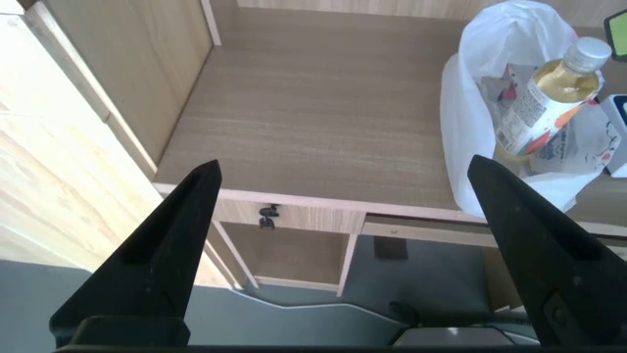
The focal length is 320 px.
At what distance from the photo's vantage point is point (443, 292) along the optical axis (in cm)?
104.0

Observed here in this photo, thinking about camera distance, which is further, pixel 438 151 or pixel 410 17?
pixel 410 17

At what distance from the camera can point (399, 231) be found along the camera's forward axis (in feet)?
1.780

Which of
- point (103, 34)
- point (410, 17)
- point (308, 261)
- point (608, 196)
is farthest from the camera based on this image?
point (308, 261)

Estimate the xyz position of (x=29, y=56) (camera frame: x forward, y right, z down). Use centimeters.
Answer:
(30.0, -26.5, -11.9)

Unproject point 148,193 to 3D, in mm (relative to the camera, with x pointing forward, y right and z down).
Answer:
(500, -255, 17)

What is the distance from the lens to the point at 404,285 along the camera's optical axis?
1.052m

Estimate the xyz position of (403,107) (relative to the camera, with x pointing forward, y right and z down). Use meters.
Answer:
(0.533, 0.149, -0.125)

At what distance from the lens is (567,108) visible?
388 mm

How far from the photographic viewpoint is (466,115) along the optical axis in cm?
39.2

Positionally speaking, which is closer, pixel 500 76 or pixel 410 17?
pixel 500 76

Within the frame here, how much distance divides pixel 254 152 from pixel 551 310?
426 mm

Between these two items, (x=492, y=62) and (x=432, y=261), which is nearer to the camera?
(x=492, y=62)

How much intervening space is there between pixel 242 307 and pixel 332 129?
74.4cm

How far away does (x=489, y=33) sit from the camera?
487mm

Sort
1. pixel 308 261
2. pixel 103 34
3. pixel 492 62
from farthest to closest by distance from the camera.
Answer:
pixel 308 261, pixel 492 62, pixel 103 34

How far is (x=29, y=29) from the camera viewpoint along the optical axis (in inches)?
10.85

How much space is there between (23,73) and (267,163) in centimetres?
27.9

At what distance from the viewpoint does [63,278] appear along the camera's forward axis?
1098 millimetres

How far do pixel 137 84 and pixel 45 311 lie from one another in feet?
3.450

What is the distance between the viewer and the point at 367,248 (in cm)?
112.3

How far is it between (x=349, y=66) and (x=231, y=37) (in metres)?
0.239

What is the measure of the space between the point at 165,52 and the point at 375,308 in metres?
0.902
